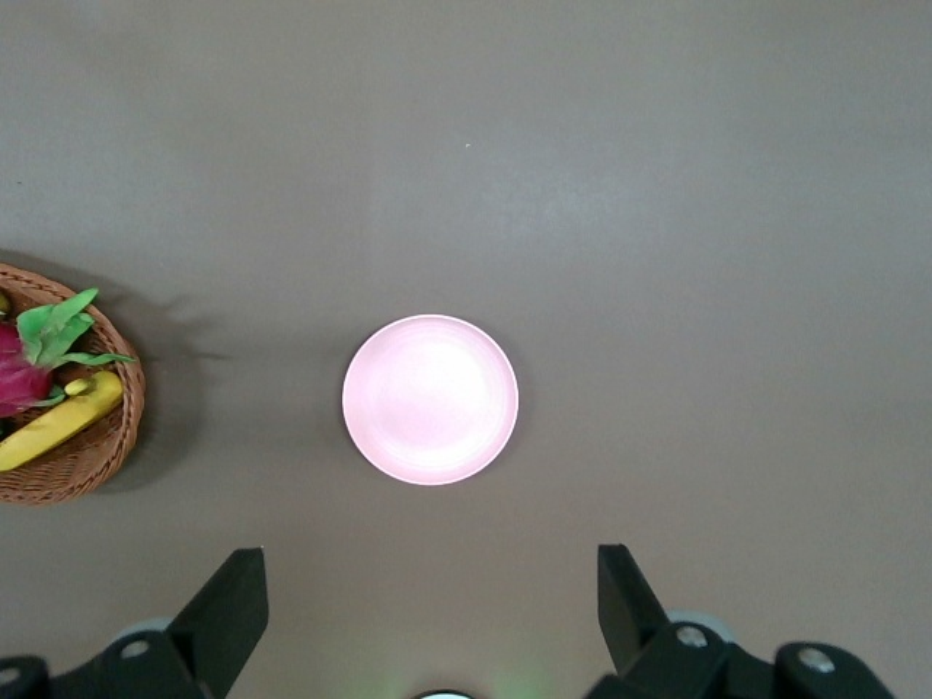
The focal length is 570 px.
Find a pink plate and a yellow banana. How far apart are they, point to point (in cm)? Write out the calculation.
Pink plate: pixel (428, 386), depth ~ 64.4 cm
Yellow banana: pixel (95, 396), depth ~ 56.4 cm
Difference in the image plane ~ 33.1 cm
Depth difference = 64.4 - 56.4 = 8.0 cm
Total distance = sqrt(difference in the image plane**2 + depth difference**2) = sqrt(33.1**2 + 8.0**2) = 34.1 cm
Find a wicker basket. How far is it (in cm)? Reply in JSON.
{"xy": [76, 466], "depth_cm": 61.3}
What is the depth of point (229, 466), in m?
0.658
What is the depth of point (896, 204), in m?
0.638
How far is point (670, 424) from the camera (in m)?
0.670
